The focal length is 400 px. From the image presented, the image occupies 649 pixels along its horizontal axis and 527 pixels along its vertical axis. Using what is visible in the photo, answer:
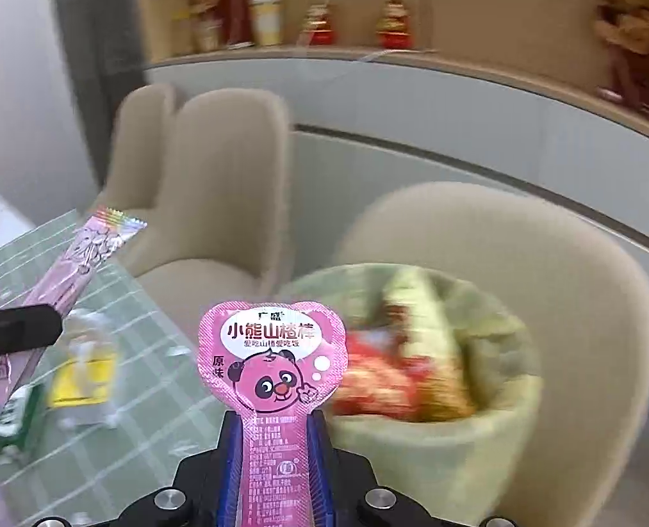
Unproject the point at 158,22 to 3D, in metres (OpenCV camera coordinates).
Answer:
(-0.556, -0.915, 1.167)

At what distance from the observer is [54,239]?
545 mm

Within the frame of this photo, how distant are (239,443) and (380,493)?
0.139 feet

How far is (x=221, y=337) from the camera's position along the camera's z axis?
0.129 metres

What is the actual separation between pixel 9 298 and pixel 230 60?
86.7cm

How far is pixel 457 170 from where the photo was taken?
2.609 ft

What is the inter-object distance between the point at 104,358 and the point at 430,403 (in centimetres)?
27.7

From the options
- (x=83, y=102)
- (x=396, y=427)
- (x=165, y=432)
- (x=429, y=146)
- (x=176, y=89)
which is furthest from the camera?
(x=83, y=102)

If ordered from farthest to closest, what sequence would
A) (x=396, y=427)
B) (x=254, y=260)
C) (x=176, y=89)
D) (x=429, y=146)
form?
(x=176, y=89)
(x=254, y=260)
(x=429, y=146)
(x=396, y=427)

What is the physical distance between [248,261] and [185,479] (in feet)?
3.092

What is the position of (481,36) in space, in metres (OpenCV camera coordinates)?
(0.412, -0.590, 0.838)

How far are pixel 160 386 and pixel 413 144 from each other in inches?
28.40

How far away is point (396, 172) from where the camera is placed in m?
0.888

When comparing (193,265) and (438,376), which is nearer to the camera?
(438,376)

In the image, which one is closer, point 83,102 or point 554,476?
point 554,476

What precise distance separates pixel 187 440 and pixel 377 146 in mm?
780

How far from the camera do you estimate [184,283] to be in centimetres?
99.3

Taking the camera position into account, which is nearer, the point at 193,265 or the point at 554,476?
the point at 554,476

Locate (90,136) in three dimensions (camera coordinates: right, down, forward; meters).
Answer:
(-1.218, -0.736, 1.794)

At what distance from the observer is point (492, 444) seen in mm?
218

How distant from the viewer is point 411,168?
861 millimetres

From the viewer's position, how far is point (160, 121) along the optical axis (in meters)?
1.120

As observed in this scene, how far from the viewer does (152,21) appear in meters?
1.150
